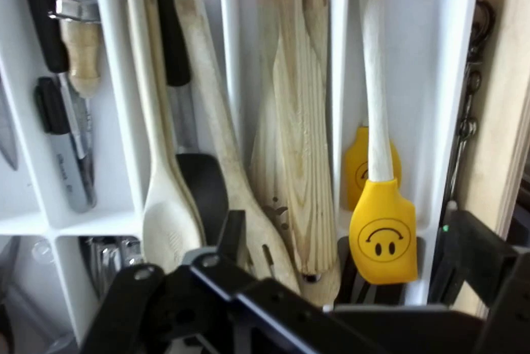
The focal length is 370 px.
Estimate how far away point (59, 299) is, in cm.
42.8
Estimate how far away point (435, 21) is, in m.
0.318
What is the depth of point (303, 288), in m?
0.374
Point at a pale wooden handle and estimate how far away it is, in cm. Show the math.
Pixel: (80, 33)
Edge pixels: (80, 22), (80, 95)
Size in the image = 95 - 22 = 73 px
Actual size ~ 6.1 cm
Distance = focal length * actual size / size in the image = 370 * 6.1 / 73 = 30.9 cm
